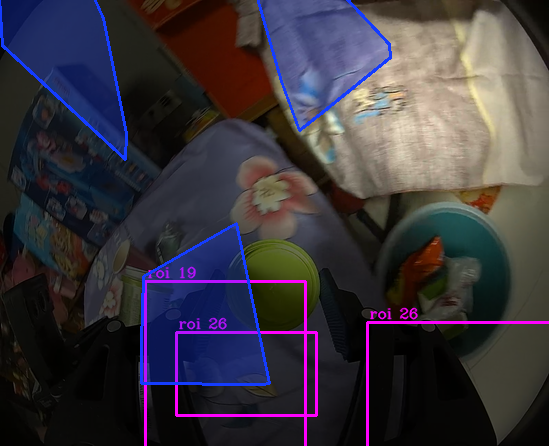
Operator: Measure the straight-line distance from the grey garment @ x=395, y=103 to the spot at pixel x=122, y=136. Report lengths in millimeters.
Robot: 621mm
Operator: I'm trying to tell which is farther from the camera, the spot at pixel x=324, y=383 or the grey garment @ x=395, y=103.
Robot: the grey garment @ x=395, y=103
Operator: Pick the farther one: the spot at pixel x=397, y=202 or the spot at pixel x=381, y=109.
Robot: the spot at pixel x=397, y=202
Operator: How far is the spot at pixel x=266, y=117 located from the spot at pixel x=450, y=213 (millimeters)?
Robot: 480mm
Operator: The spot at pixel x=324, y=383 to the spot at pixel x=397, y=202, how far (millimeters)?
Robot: 453mm
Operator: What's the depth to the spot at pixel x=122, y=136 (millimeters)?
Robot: 405mm
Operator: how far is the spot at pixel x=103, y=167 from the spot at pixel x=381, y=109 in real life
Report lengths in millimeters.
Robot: 676mm
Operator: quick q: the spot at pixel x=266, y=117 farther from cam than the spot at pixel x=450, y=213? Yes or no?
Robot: yes
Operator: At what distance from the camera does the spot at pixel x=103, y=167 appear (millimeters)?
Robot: 421mm
